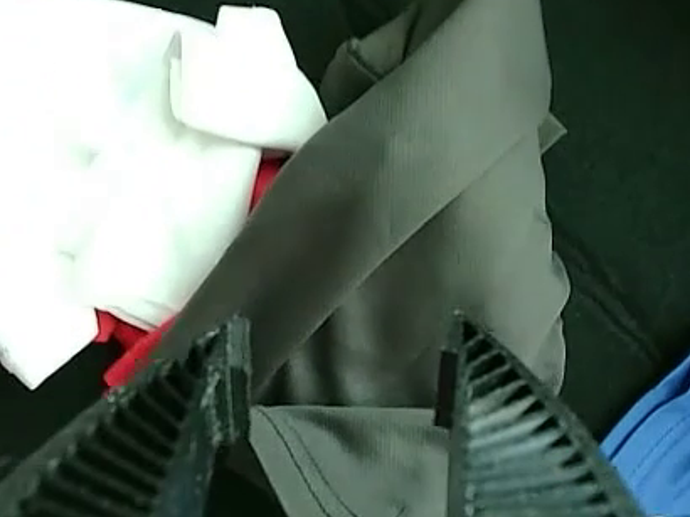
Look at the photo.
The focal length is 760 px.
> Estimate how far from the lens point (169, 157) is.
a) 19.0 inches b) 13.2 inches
b) 13.2 inches
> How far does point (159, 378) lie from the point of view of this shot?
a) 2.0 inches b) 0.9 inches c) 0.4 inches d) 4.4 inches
d) 4.4 inches
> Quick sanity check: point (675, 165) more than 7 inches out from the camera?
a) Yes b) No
a) Yes
